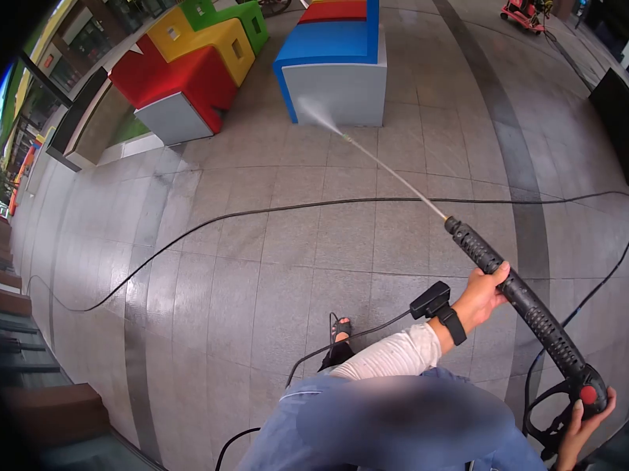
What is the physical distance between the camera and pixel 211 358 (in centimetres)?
125.1

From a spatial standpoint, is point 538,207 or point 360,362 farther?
point 538,207

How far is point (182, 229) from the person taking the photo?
1529 mm

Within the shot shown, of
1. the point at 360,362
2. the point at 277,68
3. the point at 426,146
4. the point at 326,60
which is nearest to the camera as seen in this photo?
the point at 360,362

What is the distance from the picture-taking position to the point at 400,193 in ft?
4.26

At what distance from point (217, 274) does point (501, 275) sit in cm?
142.0

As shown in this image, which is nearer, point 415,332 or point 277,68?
point 415,332

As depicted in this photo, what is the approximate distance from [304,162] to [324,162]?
0.12 m

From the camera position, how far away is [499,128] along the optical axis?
137.4cm

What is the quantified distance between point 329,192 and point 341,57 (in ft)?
2.54

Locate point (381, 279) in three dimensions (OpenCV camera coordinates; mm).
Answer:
(339, 229, 1193)

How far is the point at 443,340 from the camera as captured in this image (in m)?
0.28

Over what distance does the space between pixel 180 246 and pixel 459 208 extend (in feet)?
5.99

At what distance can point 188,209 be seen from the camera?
1.56 metres

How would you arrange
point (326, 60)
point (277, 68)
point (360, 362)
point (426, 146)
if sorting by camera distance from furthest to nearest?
point (426, 146)
point (277, 68)
point (326, 60)
point (360, 362)

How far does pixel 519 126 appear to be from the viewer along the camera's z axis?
132.6cm

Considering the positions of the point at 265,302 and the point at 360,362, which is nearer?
the point at 360,362

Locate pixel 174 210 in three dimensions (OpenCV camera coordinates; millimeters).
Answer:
(-1080, -191, 1625)

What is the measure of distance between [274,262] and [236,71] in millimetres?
1712

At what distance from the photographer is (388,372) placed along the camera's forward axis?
265mm

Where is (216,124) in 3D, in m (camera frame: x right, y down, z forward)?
(-0.784, -0.870, 1.649)

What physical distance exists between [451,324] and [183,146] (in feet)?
7.21

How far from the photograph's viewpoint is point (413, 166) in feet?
4.42
